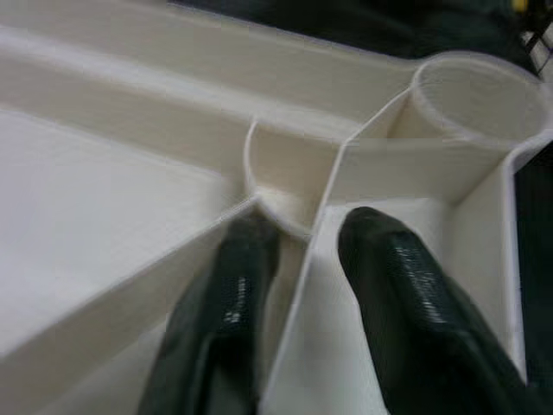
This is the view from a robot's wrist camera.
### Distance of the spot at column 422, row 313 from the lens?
About 58mm.

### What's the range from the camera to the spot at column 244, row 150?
About 130mm.

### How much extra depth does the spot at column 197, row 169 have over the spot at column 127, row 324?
About 43mm.

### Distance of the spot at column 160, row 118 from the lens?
About 141mm.

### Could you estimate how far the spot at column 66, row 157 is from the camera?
About 143mm.

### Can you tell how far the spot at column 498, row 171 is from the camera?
About 127mm.

